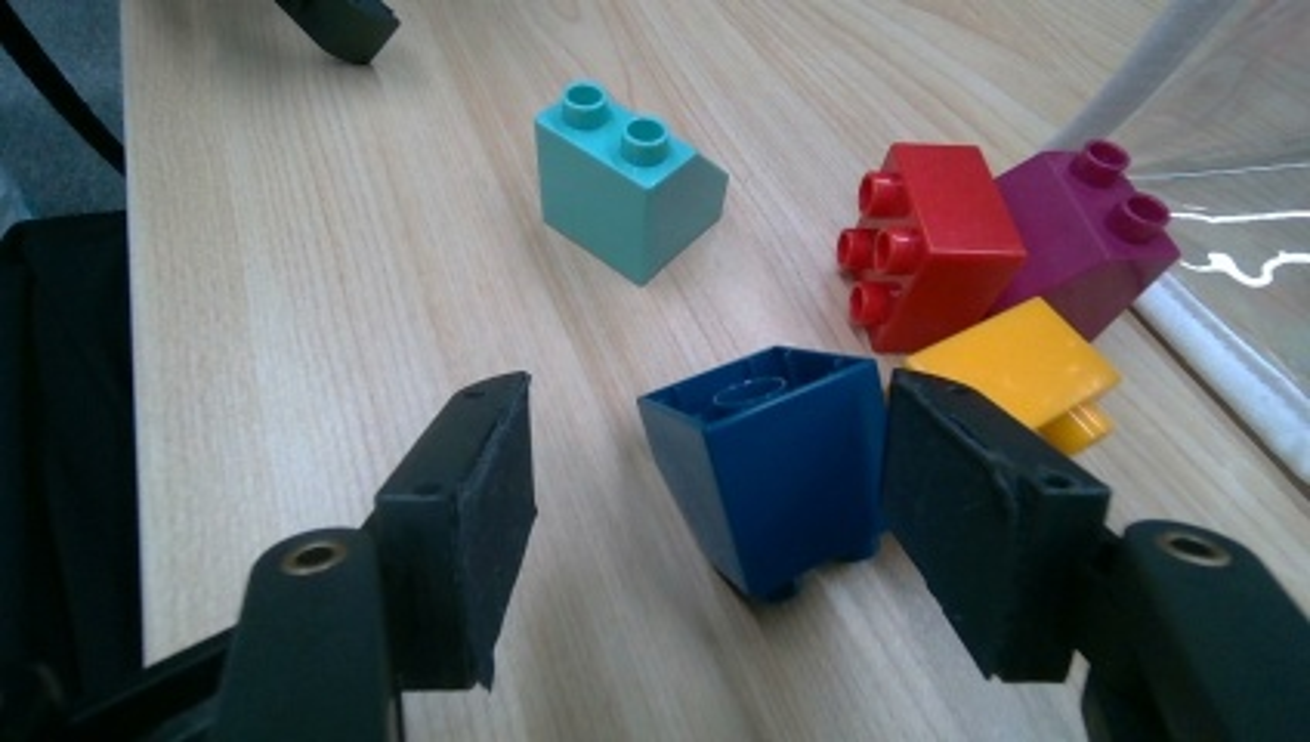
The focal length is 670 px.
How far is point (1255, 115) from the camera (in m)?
0.206
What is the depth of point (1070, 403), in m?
0.105
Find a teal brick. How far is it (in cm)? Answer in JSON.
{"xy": [628, 177], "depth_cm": 13.1}
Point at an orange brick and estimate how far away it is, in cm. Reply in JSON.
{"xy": [1021, 372], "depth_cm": 10.8}
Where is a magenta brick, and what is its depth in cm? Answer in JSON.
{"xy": [1089, 233], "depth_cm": 13.2}
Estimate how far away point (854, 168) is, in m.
0.181
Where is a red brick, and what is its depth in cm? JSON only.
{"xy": [928, 239], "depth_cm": 12.3}
